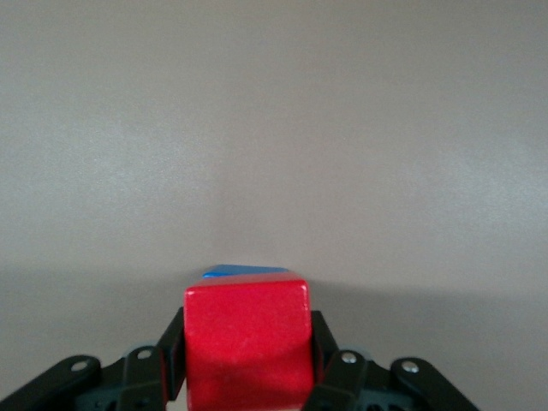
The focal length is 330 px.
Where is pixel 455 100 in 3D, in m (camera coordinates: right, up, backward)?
(0.128, 0.076, -0.236)

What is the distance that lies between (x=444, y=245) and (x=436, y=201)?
3.1 centimetres

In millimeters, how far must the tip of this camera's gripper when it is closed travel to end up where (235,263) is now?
69

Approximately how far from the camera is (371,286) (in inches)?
8.93

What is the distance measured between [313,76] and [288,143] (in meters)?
0.052

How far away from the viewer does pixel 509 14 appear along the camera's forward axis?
241mm

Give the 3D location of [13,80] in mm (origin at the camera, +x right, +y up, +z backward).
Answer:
(-188, 91, -235)

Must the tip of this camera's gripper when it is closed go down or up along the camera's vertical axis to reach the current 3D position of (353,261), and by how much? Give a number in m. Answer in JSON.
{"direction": "up", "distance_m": 0.022}

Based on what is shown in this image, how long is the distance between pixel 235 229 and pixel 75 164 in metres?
0.121

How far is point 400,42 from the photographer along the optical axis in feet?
0.783

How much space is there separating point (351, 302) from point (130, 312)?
15.1 centimetres

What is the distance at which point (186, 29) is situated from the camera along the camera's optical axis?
0.238 m

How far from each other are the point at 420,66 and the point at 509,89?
6.6 centimetres

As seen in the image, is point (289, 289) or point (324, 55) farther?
point (324, 55)

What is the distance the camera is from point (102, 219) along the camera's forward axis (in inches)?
9.01

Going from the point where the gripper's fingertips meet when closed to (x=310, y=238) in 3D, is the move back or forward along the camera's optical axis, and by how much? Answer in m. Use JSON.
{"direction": "forward", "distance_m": 0.065}

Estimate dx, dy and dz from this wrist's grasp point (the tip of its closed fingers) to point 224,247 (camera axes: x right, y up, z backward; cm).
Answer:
(-2.5, 3.2, -6.4)

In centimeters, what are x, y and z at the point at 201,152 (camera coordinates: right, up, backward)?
(-5.2, 3.8, -23.2)

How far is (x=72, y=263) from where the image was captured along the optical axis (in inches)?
8.93

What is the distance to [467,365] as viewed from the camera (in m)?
0.224

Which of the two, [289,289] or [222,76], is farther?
[222,76]

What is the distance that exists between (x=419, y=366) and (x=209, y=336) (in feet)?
0.255

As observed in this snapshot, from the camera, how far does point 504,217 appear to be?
0.756 ft

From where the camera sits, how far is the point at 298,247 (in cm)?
22.8
